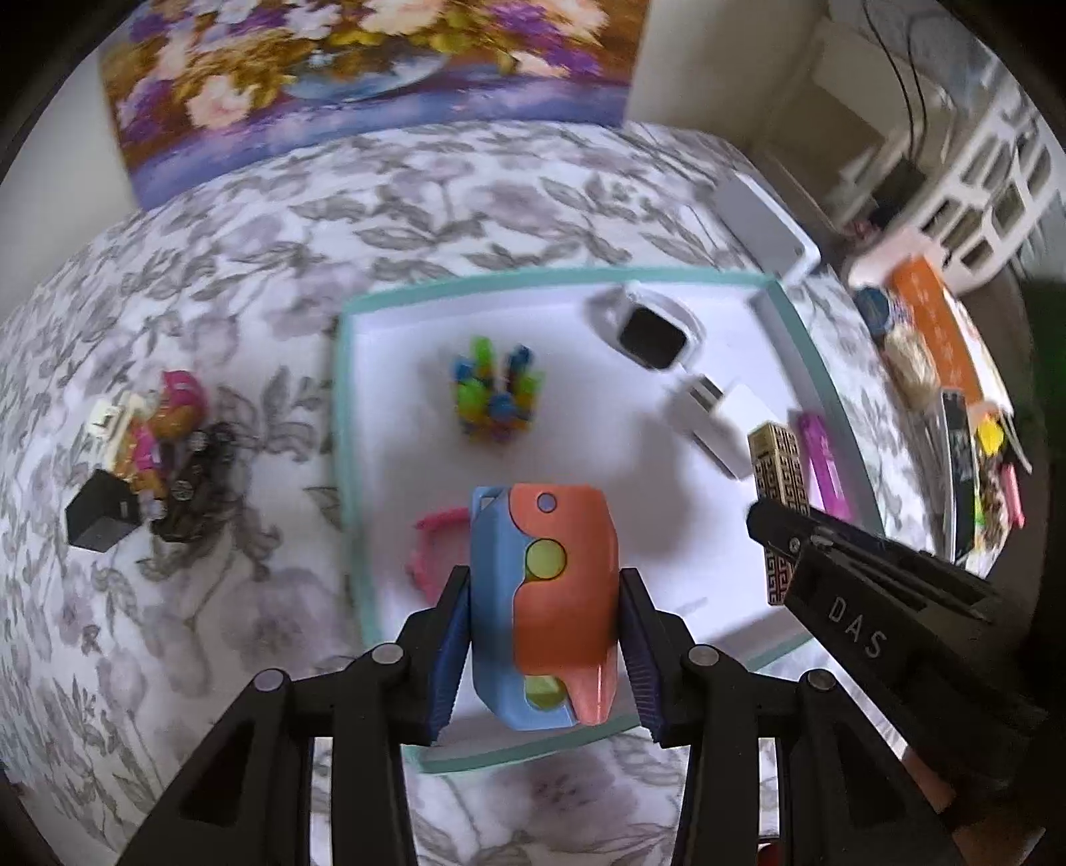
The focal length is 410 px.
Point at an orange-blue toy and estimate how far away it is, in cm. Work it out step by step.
Location: (541, 542)
Edges: (471, 606), (617, 606)
Span in pixels = 617 − 471 = 146 px
Physical span ≈ 3.9 cm
Depth = focal length × physical span / span in pixels = 410 × 3.9 / 146 = 11.0 cm
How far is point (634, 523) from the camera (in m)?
0.201
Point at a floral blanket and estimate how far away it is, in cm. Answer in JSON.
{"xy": [216, 302], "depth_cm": 20.7}
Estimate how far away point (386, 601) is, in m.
0.173
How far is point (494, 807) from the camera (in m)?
0.149
